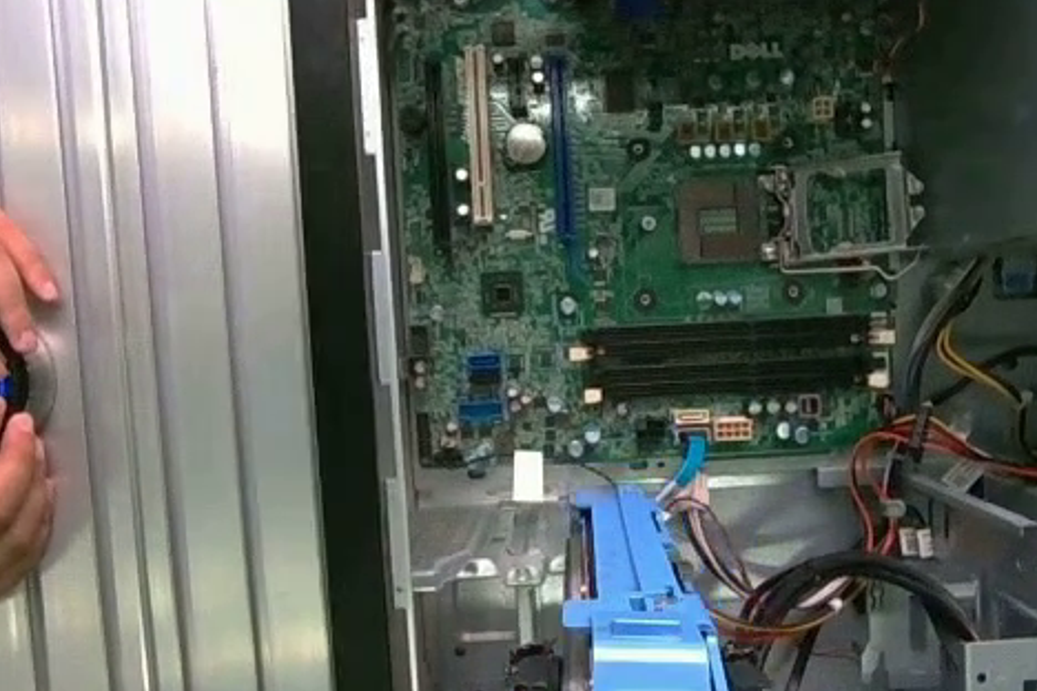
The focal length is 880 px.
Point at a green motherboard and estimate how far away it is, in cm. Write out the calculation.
Pixel: (652, 211)
Endpoints: (646, 18), (666, 452)
Apparent size = √((666 − 646)² + (452 − 18)²) = 434 px
Actual size ≈ 21.6 cm
Depth = focal length × actual size ÷ apparent size = 880 × 21.6 ÷ 434 = 43.8 cm
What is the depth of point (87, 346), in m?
0.454
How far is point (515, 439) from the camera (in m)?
0.442
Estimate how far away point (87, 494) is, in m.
0.458
